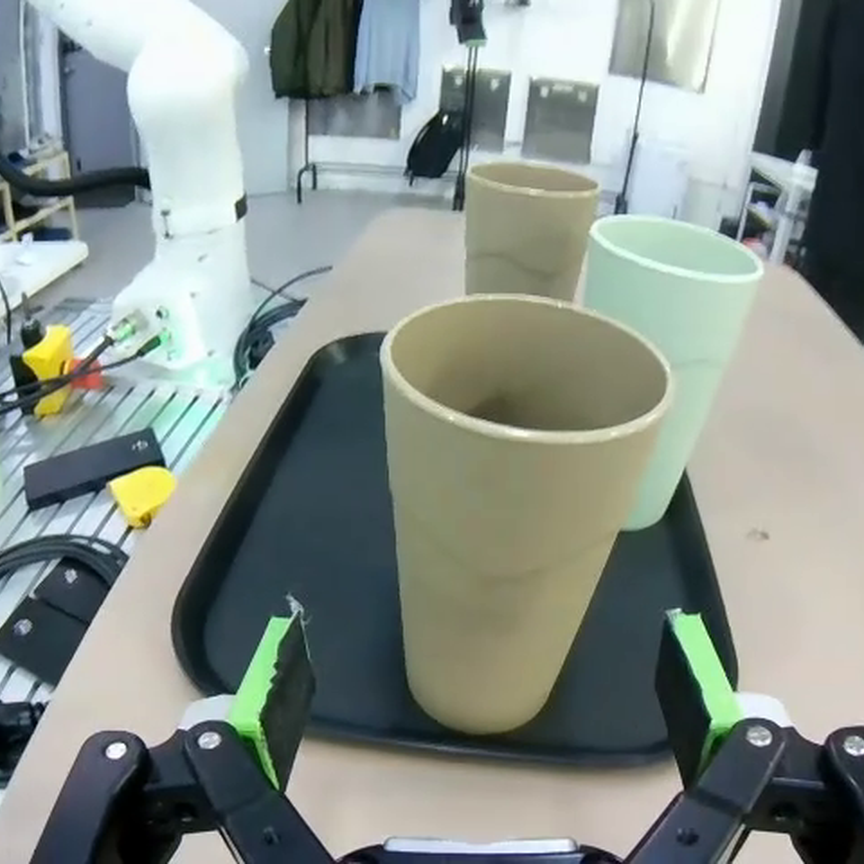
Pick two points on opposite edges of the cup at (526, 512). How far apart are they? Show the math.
True span ≈ 7.1 cm
Endpoints: (395, 519), (629, 507)
Span in pixels = sqrt((629 - 395)^2 + (519 - 507)^2) = 234 px
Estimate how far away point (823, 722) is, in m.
0.266
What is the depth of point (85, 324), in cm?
81.1
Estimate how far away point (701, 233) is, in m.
0.324
